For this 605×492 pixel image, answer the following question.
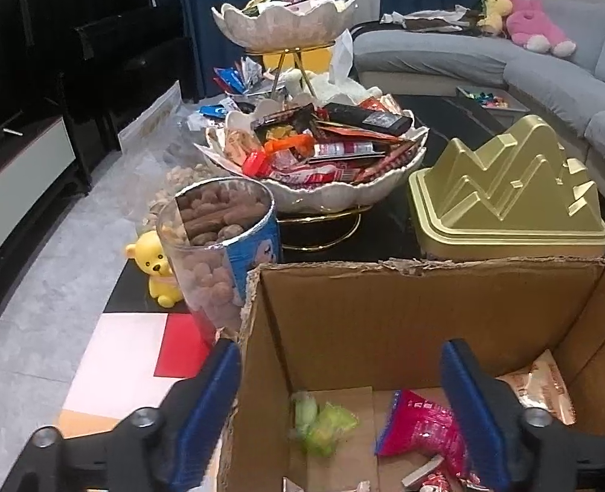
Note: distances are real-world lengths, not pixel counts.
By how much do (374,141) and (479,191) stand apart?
0.15m

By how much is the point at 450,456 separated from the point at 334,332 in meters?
0.13

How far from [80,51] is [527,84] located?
1880mm

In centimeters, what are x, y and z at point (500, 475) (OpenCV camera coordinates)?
(3.9, 4.8, 5.8)

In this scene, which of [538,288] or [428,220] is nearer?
[538,288]

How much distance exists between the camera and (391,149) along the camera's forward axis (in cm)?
40.8

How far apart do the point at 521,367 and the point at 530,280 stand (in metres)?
0.11

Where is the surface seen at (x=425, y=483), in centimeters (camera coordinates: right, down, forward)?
(8.2, 16.7, 21.1)

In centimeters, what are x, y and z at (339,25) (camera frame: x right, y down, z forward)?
(4.0, -28.0, 41.0)

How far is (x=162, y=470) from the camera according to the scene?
2.49 inches

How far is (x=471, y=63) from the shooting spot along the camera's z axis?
1512 mm

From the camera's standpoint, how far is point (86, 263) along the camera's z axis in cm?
113.2

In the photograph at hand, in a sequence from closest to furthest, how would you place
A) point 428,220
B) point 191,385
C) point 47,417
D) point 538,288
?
point 191,385 → point 538,288 → point 428,220 → point 47,417

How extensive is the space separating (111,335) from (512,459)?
16.04 inches

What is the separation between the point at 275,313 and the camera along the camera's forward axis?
226 mm

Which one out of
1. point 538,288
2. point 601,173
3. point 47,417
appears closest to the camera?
point 538,288

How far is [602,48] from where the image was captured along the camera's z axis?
1.28 m

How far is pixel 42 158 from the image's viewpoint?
1.16 m

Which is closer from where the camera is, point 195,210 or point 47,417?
point 195,210

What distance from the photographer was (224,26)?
0.41m

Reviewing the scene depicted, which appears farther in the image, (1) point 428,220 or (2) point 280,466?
(1) point 428,220

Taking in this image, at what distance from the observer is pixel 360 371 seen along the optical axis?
268mm

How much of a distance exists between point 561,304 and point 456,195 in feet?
0.43
